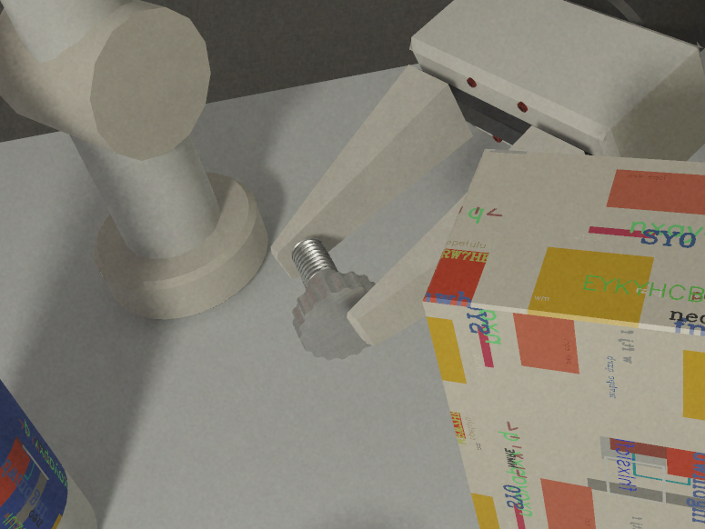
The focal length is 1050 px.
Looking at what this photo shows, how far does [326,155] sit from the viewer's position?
2.476ft

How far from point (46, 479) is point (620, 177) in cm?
35.8

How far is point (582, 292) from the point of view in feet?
0.790

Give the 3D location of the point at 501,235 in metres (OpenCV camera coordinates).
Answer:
(0.037, -0.007, 0.259)

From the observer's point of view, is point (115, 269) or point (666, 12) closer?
point (666, 12)

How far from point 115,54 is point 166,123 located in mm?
55

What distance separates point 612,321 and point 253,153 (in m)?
0.566

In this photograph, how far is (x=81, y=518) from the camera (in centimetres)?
54.9

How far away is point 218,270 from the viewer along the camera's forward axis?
65.0 centimetres

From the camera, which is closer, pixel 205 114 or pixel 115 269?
pixel 115 269

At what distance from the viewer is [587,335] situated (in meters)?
0.239

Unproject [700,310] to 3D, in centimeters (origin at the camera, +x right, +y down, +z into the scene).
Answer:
(7.6, 1.0, 23.0)

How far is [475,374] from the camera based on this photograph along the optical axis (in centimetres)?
26.5

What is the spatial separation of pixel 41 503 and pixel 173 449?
9.8cm

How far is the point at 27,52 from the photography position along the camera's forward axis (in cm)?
57.0

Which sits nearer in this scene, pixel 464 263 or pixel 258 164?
pixel 464 263

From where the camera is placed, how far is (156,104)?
578 millimetres

